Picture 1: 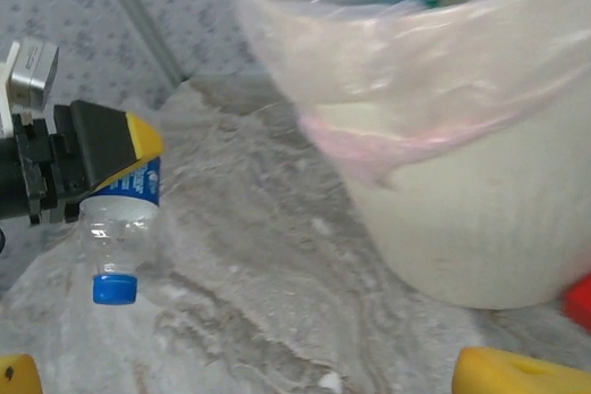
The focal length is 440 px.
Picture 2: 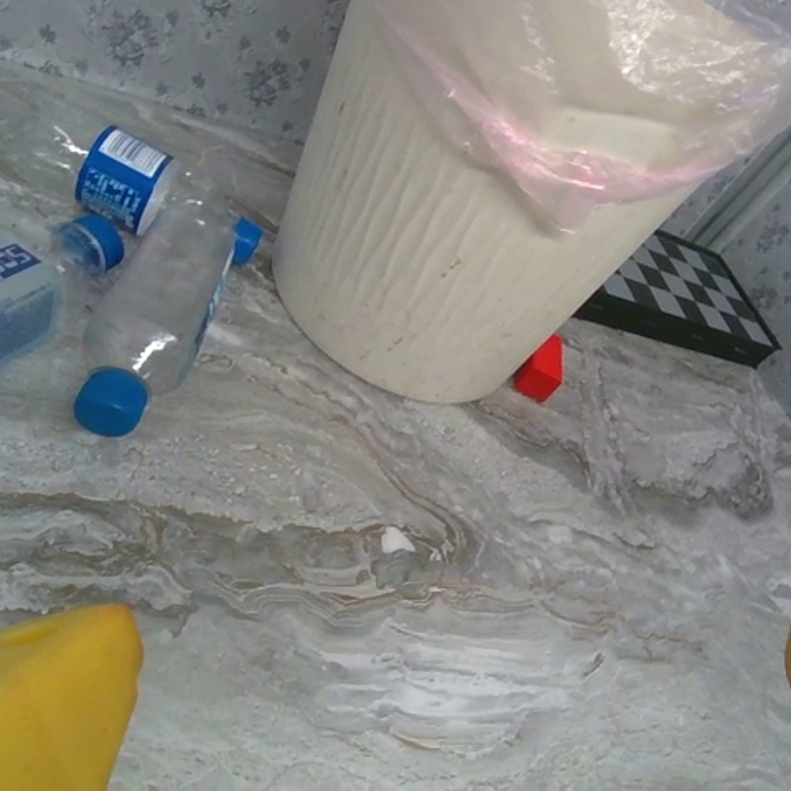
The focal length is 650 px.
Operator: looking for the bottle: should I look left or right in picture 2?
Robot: left
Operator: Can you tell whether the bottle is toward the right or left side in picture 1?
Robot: left
